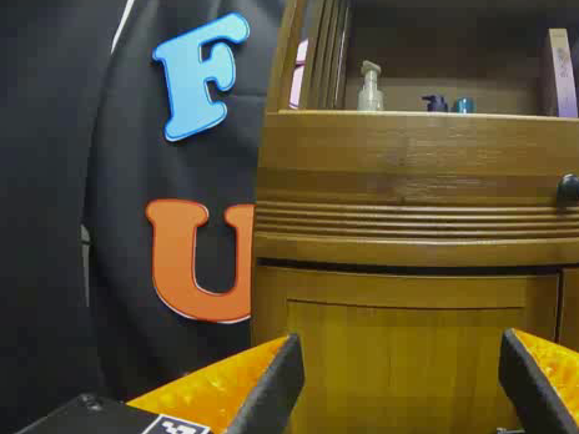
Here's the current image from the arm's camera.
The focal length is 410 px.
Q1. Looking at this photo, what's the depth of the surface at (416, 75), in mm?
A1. 685 millimetres

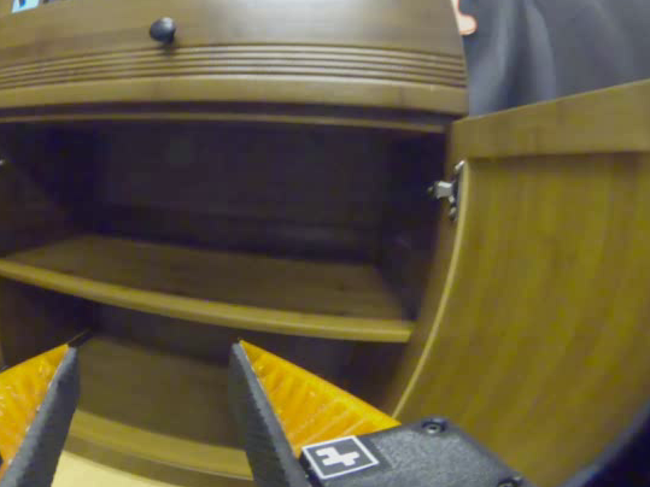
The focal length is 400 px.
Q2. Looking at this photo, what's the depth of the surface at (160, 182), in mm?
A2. 634 millimetres

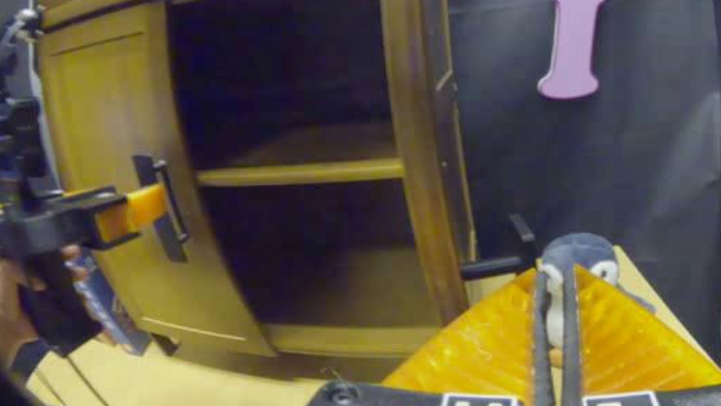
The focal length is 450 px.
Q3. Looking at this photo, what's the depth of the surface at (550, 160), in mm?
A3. 966 millimetres

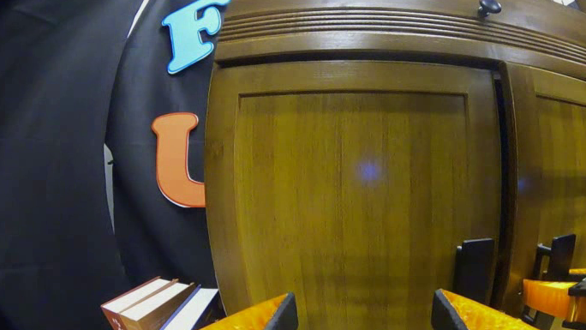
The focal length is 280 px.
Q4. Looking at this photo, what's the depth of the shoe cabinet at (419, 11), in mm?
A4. 200 millimetres

